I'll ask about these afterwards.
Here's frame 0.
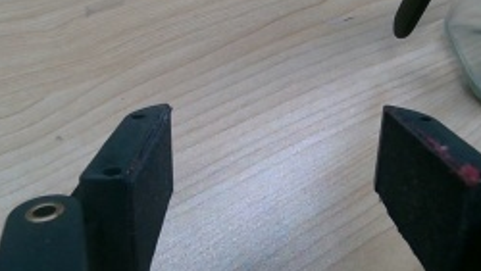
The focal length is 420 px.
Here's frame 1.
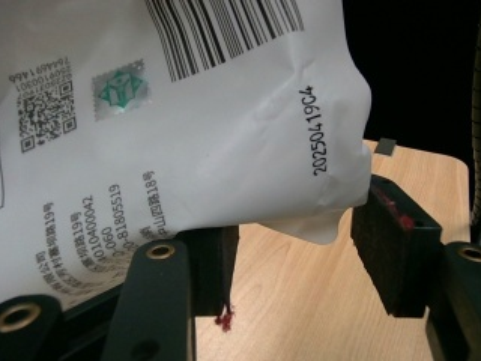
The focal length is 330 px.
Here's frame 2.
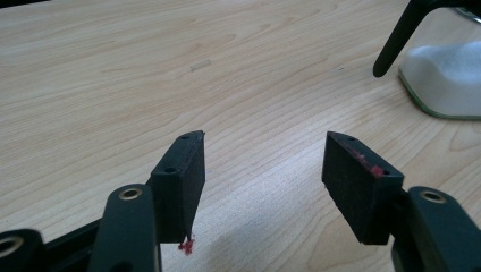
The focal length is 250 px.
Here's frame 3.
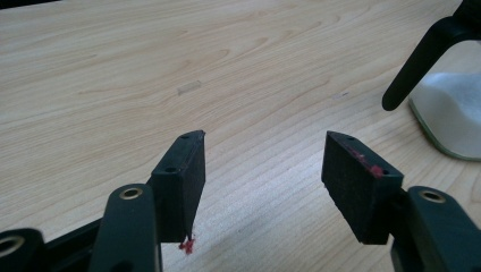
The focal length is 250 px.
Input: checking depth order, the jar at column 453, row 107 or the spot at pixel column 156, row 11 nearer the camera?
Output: jar at column 453, row 107
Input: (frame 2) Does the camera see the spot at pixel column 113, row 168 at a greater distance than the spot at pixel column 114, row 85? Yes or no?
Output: No.
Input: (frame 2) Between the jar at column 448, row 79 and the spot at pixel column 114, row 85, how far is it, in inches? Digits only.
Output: 9.9
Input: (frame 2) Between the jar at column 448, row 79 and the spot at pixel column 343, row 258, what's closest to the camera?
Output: spot at pixel column 343, row 258
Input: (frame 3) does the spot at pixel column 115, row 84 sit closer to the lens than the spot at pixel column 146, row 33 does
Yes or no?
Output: Yes.
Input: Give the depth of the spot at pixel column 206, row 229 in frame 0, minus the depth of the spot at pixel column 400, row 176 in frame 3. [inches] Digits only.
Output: 2.8
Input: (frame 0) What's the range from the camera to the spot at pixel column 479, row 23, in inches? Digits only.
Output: 8.6
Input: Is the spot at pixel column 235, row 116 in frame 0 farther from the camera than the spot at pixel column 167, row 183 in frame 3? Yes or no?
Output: Yes.
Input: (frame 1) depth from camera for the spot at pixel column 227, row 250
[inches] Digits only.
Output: 3.1
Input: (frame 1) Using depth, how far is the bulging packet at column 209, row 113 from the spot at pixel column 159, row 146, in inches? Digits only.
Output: 0.5
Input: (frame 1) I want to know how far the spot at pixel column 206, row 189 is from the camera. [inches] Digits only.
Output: 2.8
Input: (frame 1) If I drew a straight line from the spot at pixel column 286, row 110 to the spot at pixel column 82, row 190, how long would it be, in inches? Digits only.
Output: 2.0
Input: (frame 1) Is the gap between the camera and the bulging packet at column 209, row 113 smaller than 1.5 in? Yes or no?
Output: No.
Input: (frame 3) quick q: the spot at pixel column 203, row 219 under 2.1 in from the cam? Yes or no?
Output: No.
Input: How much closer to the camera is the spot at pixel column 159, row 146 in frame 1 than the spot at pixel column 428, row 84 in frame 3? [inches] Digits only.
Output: 3.9
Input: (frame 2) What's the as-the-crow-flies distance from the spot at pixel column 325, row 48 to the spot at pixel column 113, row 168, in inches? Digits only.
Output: 8.9
